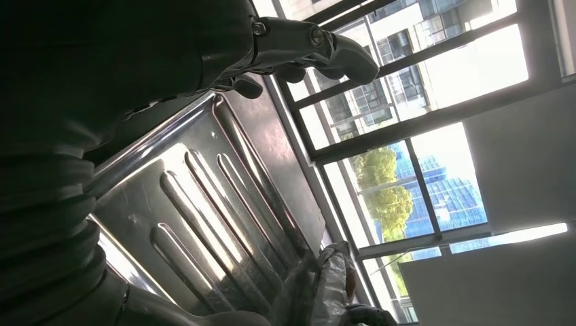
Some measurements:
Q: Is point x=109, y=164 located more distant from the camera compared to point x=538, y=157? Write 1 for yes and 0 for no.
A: 0
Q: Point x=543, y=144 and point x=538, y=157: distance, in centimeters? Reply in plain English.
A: Estimated: 9 cm.
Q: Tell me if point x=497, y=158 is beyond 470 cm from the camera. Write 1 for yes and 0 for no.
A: 0
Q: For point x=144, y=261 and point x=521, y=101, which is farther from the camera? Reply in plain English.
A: Point x=521, y=101, by depth.
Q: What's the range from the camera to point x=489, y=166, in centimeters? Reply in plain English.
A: About 206 cm from the camera.
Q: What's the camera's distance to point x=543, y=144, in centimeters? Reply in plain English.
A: 194 cm from the camera.
